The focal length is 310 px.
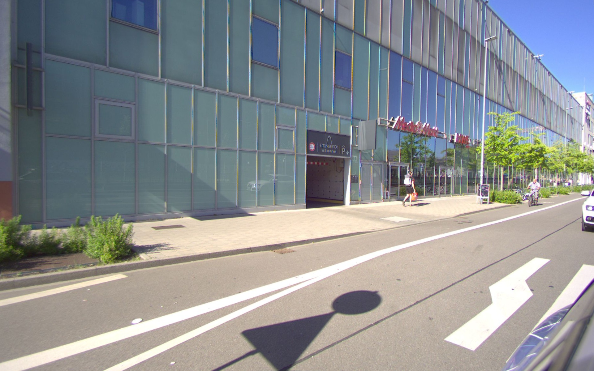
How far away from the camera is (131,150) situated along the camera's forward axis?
9.75 m

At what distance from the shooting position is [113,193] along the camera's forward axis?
9.48 m

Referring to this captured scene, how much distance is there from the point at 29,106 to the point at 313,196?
14.9 m

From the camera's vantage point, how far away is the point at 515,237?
8.64 meters

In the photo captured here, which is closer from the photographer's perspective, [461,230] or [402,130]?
[461,230]

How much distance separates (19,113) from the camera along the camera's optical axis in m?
7.99

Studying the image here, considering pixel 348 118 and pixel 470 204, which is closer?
pixel 348 118

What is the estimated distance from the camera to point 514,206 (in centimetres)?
1902

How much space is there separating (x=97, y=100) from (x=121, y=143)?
1.33 metres

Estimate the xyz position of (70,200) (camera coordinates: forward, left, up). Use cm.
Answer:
(879, 636, -50)

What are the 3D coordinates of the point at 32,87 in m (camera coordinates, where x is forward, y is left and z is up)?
(8.10, 6.85, 2.39)

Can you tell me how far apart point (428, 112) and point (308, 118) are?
39.0 feet

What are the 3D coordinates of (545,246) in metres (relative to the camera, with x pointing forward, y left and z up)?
(7.53, -6.19, -1.52)

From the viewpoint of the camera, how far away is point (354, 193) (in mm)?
17002

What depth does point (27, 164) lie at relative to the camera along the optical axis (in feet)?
26.8

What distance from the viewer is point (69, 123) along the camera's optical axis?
869 centimetres

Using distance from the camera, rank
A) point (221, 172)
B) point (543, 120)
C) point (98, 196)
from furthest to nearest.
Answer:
1. point (543, 120)
2. point (221, 172)
3. point (98, 196)

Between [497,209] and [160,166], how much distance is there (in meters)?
17.0

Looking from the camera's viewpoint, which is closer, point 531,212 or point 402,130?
point 531,212

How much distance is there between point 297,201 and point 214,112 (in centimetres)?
537

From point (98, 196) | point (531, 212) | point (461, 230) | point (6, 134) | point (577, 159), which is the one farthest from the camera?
point (577, 159)

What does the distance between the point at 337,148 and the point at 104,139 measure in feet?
34.3

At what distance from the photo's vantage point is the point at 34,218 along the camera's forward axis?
828cm
